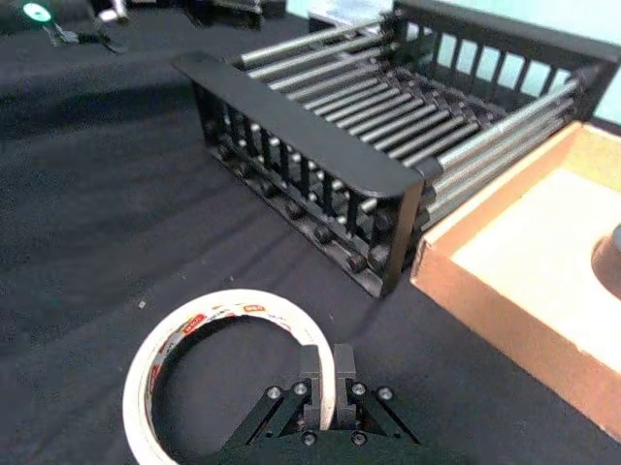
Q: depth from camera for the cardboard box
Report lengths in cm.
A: Around 24.9 cm.
